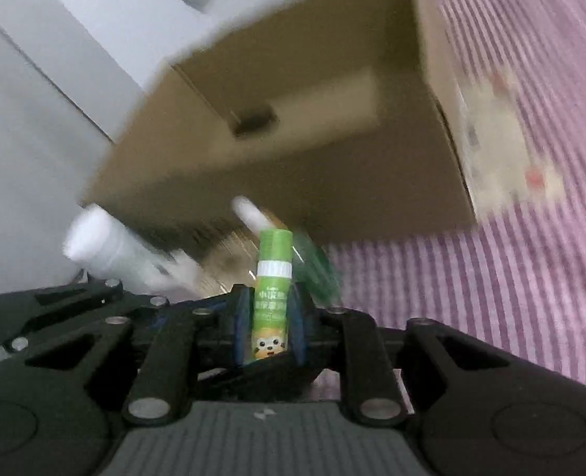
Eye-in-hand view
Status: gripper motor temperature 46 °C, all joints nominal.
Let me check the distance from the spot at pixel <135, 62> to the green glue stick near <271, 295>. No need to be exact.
Approximately 1221 millimeters.

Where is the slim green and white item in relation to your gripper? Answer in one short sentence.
The green and white item is between the black gripper fingers.

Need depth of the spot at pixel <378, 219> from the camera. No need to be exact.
Approximately 287 millimeters.

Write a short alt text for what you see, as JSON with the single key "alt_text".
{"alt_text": "A black gripper around a slim green and white item, with a brown box and blurry small objects behind it on a striped purplish surface."}

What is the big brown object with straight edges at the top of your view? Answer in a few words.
a cardboard box

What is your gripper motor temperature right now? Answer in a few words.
46 °C

